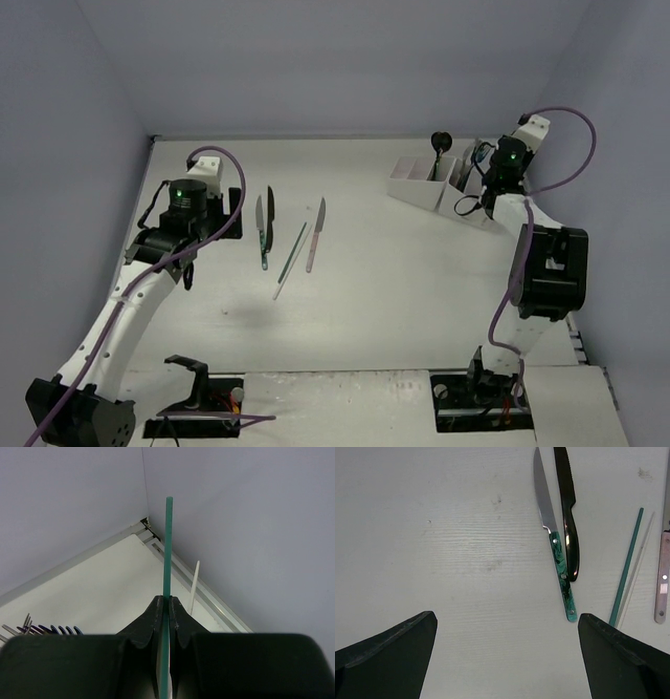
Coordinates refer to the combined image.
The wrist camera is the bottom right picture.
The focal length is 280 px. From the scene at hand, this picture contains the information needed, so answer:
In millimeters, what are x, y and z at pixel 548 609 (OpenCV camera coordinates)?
(58, 46, 346)

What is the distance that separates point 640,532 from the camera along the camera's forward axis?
349 millimetres

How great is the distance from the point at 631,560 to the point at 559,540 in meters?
0.10

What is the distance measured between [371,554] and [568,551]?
0.26 m

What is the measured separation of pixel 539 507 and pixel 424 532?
0.15 metres

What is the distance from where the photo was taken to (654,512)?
0.35m

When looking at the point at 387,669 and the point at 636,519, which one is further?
the point at 636,519

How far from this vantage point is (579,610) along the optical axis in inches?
13.50

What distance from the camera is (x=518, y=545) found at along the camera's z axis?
359 mm

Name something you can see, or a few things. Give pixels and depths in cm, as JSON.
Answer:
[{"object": "pink-handled knife", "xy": [663, 565], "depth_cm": 34.1}, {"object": "green-handled knife", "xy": [556, 550], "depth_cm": 34.9}, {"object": "pale stick", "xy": [637, 568], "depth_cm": 34.4}, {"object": "black knife", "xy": [572, 542], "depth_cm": 35.1}]

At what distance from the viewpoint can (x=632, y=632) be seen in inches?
13.15

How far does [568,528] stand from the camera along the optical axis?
1.161 ft

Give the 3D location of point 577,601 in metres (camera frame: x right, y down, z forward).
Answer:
(0.095, 0.036, 0.344)

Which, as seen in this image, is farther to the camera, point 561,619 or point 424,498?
point 424,498

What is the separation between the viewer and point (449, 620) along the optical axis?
354 mm

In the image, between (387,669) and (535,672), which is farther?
(535,672)

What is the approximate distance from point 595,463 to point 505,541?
0.16m

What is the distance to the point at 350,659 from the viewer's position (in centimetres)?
8.4
